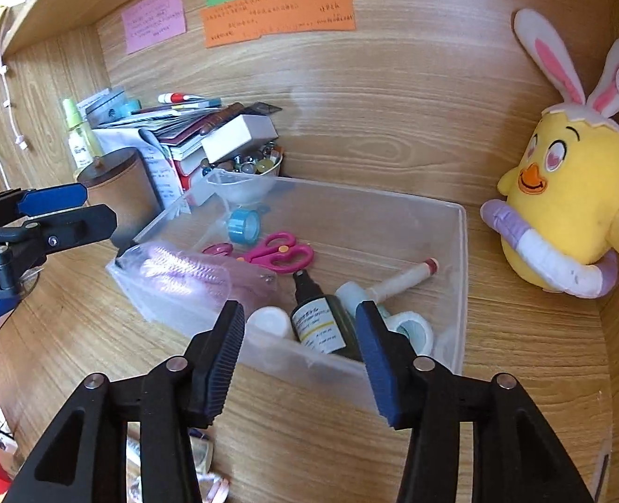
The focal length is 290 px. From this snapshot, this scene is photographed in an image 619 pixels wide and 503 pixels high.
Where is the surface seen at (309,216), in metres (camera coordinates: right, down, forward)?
(0.000, -0.036, 0.291)

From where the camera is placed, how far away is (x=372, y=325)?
9.8cm

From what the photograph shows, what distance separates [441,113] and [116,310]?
0.427 metres

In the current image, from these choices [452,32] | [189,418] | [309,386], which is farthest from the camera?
[452,32]

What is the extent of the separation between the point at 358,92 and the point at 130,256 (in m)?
0.294

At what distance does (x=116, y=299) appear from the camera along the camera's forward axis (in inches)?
10.68

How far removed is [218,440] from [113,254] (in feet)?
0.966

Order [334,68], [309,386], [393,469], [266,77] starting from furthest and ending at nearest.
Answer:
1. [266,77]
2. [334,68]
3. [309,386]
4. [393,469]

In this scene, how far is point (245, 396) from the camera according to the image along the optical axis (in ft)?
0.634

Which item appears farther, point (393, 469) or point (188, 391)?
point (393, 469)

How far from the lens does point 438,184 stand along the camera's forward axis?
13.34 inches

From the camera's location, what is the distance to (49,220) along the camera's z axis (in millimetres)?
94

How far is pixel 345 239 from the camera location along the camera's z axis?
0.294 m

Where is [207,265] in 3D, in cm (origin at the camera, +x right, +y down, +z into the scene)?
(-5.9, 0.8, 16.0)

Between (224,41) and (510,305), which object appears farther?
(224,41)

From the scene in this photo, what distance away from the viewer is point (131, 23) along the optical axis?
0.965 feet

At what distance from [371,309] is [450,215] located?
0.159m

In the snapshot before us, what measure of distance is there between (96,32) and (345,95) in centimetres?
49.4

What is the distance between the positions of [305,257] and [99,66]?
1.738 ft

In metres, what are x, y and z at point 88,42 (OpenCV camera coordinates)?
(-0.405, -0.383, 0.304)

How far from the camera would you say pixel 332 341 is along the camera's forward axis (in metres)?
0.175

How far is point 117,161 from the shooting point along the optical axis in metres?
0.276

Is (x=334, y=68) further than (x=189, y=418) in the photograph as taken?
Yes
